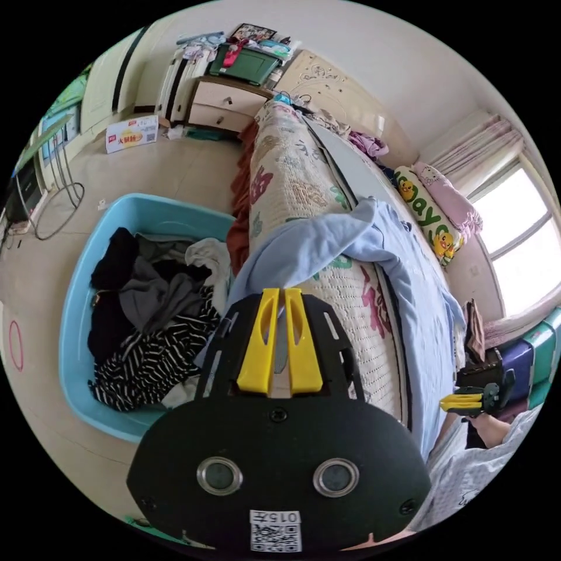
Between the grey board located at <351, 169> and the spot at pixel <310, 307>, what's the distance?
Answer:
Approximately 26.5 in.
The grey board located at <351, 169> further away than the spot at pixel <325, 198>? Reply YES or NO.
Answer:
YES.
For the spot at pixel <310, 307> and the spot at pixel <163, 187>, whose distance to the camera is larger?
Answer:
The spot at pixel <163, 187>.
Where along the depth axis is the spot at pixel <315, 290>, counting from the camera?
Answer:
Approximately 8.5 in.
Say the depth of the spot at pixel <340, 186>.
Answer:
Approximately 16.3 in.
In this picture, how far from the camera is the spot at pixel <204, 190>?
Answer:
Approximately 32.1 in.
